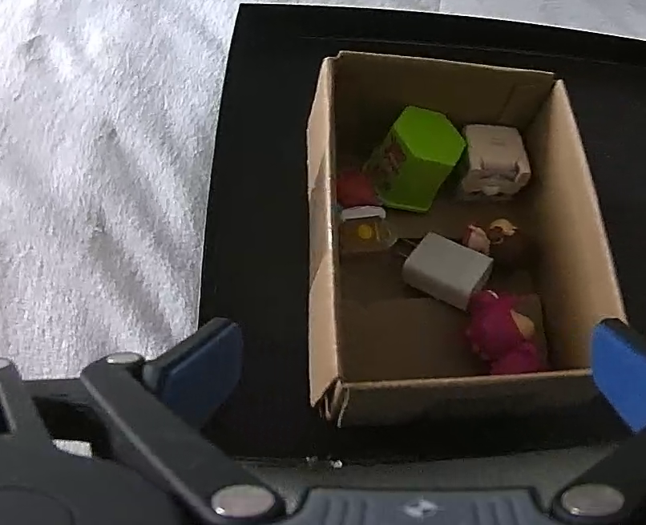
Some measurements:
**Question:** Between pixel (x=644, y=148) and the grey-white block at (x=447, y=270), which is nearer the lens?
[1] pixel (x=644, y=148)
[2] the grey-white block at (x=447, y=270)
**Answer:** [2]

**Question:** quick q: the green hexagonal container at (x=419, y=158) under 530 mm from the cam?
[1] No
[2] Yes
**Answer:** [2]

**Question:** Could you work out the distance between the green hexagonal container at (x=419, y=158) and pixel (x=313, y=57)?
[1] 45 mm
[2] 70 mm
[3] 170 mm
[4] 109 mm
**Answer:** [3]

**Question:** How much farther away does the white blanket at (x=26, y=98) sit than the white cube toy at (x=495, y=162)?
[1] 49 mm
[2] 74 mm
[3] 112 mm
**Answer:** [2]

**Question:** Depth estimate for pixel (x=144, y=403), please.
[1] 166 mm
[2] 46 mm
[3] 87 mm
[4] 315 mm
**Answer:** [3]

